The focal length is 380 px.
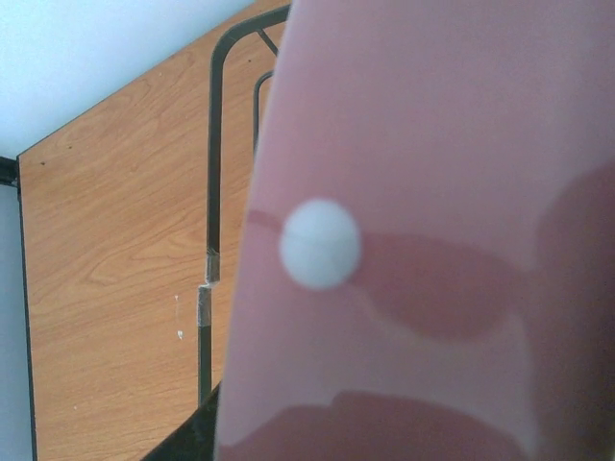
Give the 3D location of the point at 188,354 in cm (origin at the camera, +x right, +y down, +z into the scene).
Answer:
(-10.5, 11.2, 34.0)

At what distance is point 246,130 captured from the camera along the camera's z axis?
0.346 meters

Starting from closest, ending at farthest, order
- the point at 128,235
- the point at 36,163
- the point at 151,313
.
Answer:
1. the point at 151,313
2. the point at 128,235
3. the point at 36,163

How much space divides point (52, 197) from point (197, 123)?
8.96 inches

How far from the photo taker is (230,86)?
362mm

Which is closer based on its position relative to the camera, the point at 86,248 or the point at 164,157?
the point at 164,157

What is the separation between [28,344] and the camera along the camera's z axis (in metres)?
0.449

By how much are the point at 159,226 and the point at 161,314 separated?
0.285 feet

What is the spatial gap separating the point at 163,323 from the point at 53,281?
0.584ft

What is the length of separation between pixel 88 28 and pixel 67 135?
0.150 meters

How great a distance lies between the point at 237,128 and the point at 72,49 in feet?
0.651

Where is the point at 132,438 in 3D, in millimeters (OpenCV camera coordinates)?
(-164, 197, 354)

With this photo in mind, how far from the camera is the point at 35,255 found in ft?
1.487

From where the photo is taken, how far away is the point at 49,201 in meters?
0.456

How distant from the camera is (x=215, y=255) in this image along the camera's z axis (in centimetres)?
21.2

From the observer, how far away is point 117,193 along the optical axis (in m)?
0.407

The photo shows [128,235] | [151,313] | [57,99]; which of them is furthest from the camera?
[57,99]

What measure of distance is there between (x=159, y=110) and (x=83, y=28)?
9.8 cm

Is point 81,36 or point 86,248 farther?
point 86,248

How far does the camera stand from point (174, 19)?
1.228 ft

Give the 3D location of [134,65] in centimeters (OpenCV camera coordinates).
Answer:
(-19.1, -18.6, 41.8)

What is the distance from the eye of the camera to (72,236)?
1.407 feet

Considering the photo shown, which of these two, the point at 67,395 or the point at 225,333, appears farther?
the point at 67,395
